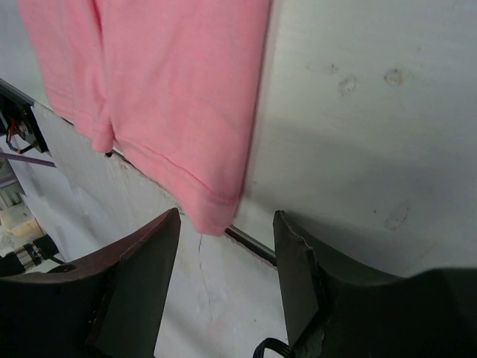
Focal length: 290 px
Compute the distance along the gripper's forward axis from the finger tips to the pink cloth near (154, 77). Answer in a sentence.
Only counting the approach direction, the pink cloth near (154, 77) is forward of the fingertip plane by 6.0 cm.
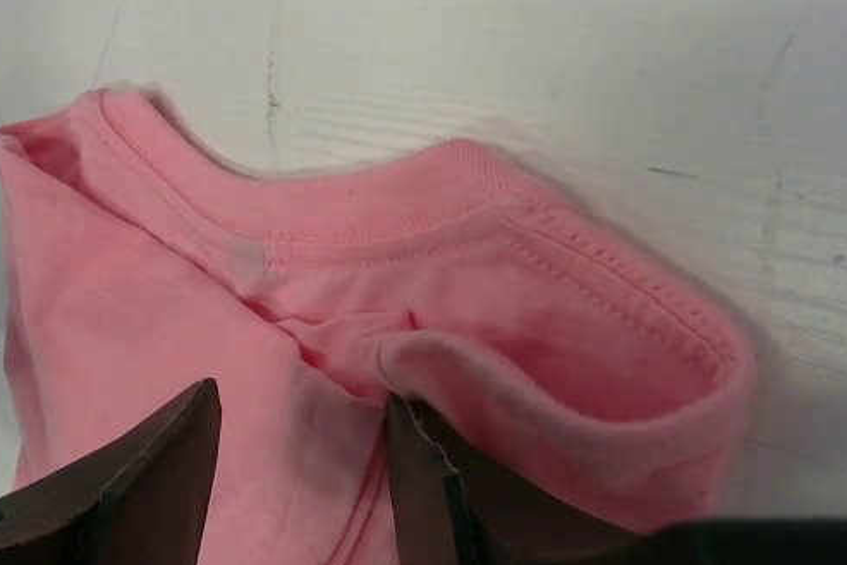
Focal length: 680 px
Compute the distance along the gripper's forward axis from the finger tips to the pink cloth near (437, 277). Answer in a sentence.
Only counting the approach direction, the pink cloth near (437, 277) is forward of the fingertip plane by 1.3 cm.
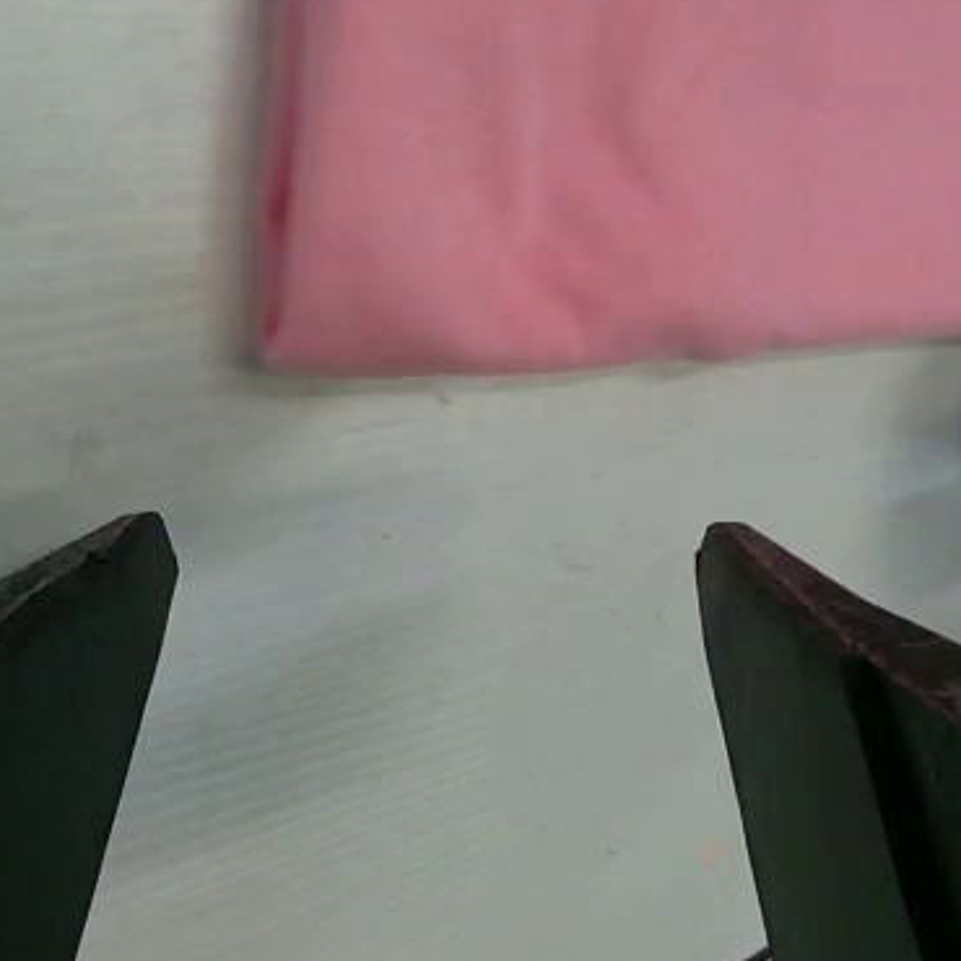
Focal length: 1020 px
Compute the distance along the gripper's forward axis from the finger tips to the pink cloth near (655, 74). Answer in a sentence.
Only counting the approach direction, the pink cloth near (655, 74) is forward of the fingertip plane by 9.1 cm.
